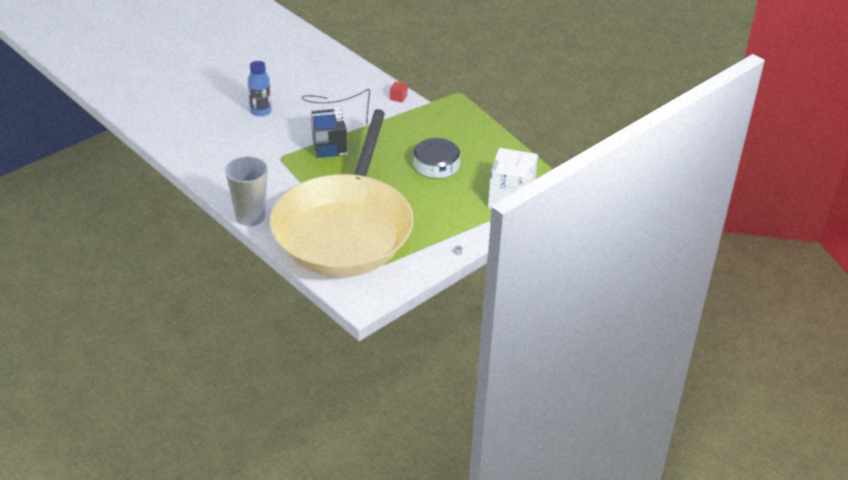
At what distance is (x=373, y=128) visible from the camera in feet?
7.225

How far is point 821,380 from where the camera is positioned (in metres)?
2.918

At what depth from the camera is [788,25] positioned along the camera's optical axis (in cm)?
289.0

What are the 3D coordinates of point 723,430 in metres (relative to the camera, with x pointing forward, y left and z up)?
(2.792, -0.685, -0.436)

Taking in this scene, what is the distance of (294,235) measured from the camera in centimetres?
206.9

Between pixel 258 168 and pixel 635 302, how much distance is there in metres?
0.676

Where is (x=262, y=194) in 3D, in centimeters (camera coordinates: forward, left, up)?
(205.6, 27.2, 7.7)

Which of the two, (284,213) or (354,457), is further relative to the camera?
(354,457)

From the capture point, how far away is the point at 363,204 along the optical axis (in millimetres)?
2135

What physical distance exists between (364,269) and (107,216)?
5.001 feet

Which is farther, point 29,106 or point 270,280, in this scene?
point 29,106

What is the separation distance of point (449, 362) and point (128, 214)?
3.319 feet

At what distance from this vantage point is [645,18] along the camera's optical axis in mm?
4168

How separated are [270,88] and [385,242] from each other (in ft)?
1.486

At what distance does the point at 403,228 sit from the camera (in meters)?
2.062

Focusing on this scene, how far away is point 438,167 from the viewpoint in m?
2.183

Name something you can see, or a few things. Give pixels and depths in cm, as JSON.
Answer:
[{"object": "pan", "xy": [343, 218], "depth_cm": 210.6}, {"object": "cup", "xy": [248, 189], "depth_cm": 202.9}]

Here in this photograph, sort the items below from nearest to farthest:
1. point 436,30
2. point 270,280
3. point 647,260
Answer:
1. point 647,260
2. point 270,280
3. point 436,30
